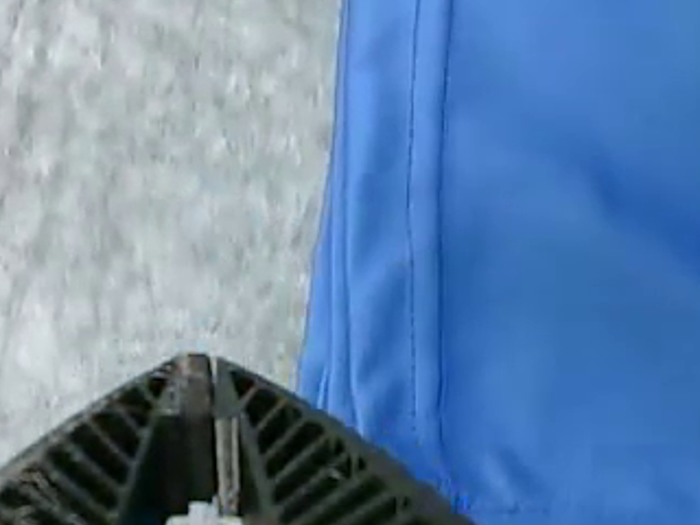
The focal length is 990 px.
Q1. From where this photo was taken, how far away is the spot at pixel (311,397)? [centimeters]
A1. around 19.7 centimeters

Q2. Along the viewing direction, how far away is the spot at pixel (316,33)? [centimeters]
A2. around 19.3 centimeters

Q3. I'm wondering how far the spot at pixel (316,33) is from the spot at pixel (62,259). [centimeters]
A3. around 6.7 centimeters

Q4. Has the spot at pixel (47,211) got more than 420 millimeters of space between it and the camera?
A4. no

